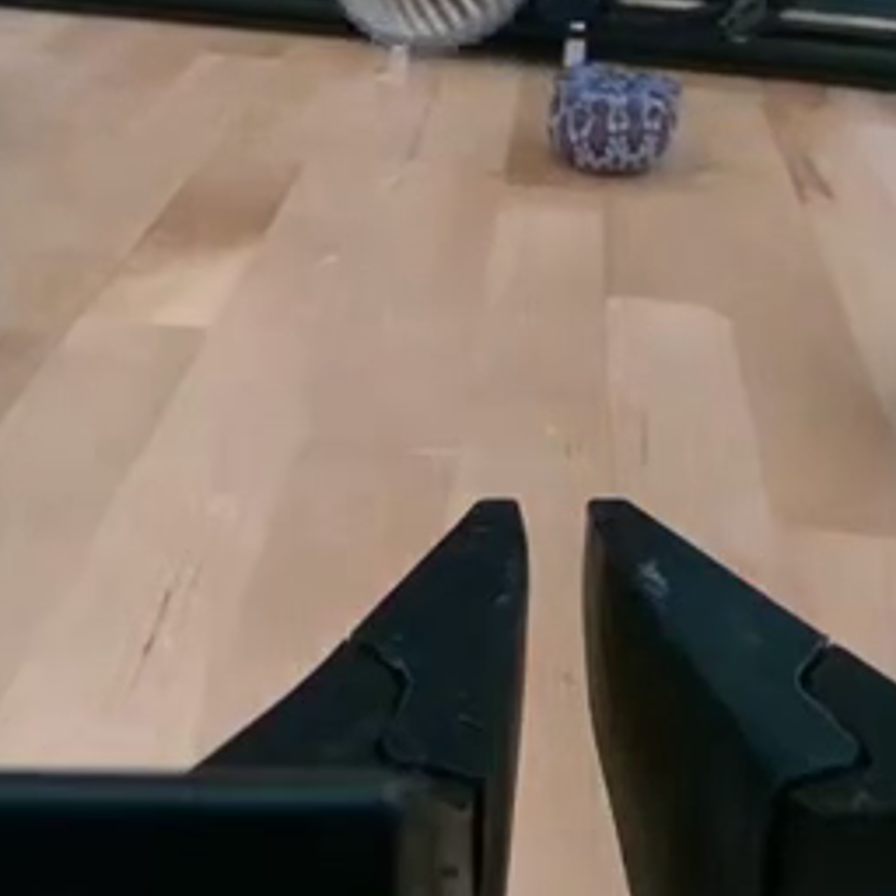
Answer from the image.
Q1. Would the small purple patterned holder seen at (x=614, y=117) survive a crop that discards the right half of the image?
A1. no

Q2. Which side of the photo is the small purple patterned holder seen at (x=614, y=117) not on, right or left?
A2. left

